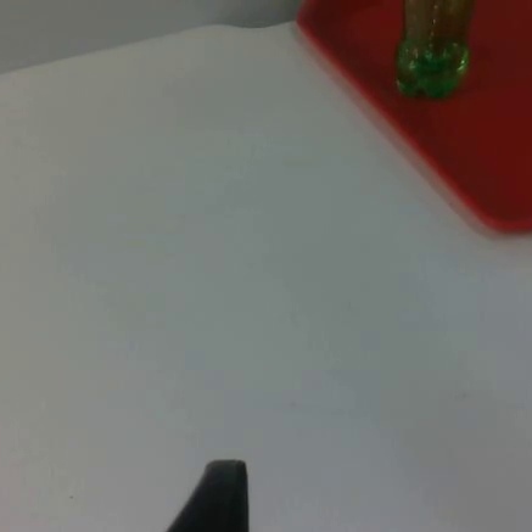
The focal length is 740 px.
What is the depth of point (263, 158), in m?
0.609
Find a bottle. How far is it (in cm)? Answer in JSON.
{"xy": [431, 60], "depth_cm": 61.9}
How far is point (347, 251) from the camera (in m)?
0.537
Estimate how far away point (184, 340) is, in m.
0.494
